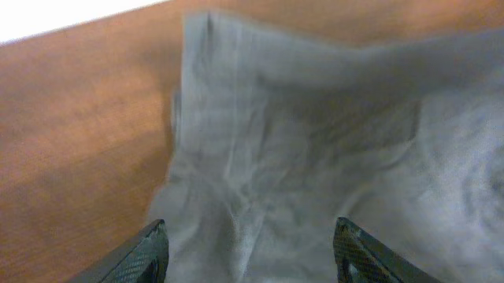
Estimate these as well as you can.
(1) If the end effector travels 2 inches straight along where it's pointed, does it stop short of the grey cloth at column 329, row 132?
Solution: Yes.
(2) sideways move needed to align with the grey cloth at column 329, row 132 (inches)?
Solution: From here, 2.7 inches right.
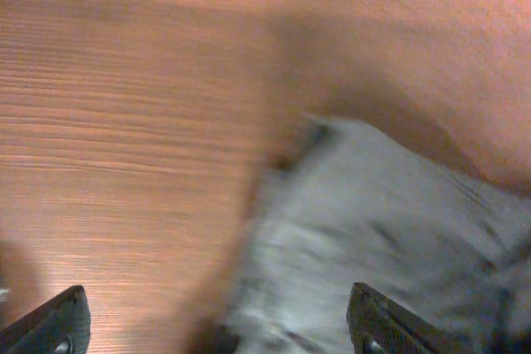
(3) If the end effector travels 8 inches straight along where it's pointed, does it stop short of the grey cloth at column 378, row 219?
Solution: No.
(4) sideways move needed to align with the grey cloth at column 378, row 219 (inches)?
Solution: From here, 4.3 inches right.
